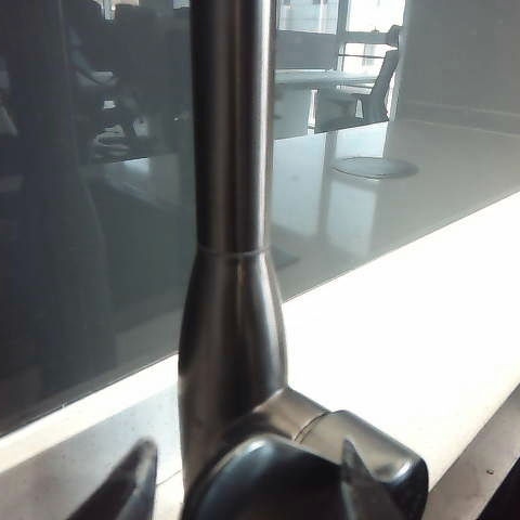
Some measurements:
the faucet pipe @ (230, 217) ahead of fingertips along the approach axis	7.8 cm.
end effector aim correction toward the faucet pipe @ (230, 217)	Left 1.2 cm, up 1.6 cm.
gripper-frame offset to the lever @ (308, 467)	Right 1.2 cm, down 0.7 cm, forward 0.4 cm.
